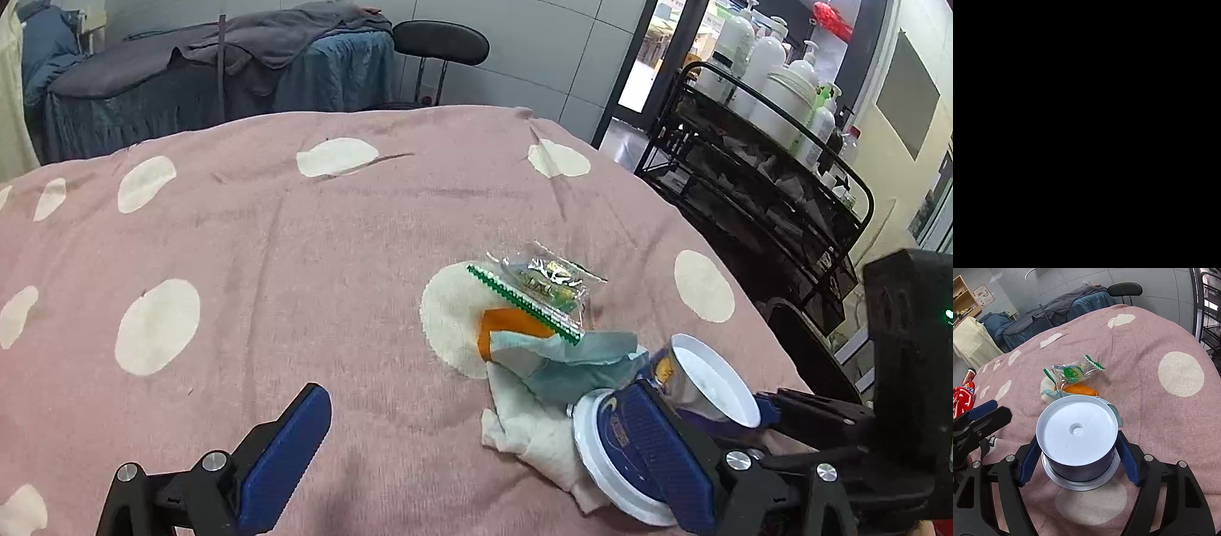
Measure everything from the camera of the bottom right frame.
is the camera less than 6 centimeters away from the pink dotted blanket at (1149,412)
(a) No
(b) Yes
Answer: a
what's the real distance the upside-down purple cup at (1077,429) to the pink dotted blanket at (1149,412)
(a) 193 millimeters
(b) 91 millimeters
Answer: b
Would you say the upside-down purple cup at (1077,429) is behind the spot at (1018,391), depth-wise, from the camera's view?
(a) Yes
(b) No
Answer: b
